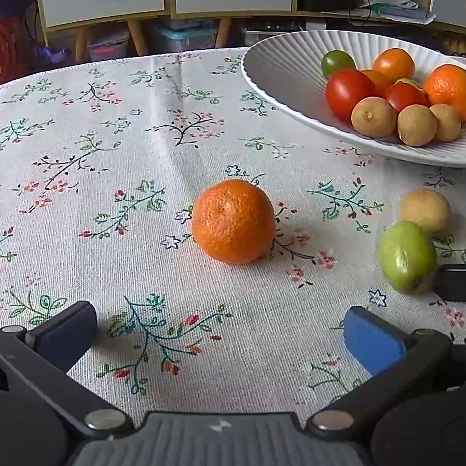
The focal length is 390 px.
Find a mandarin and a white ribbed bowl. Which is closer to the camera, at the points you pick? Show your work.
Mandarin: pixel (233, 215), depth ≈ 15.8 cm
White ribbed bowl: pixel (282, 67), depth ≈ 27.0 cm
Comparison: 15.8 < 27.0
Closer to the camera: mandarin
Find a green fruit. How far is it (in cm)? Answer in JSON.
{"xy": [406, 250], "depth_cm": 14.9}
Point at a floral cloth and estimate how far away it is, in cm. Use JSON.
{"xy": [69, 184], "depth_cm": 21.6}
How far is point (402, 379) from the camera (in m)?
0.071
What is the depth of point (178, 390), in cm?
12.9
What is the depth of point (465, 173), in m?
0.223
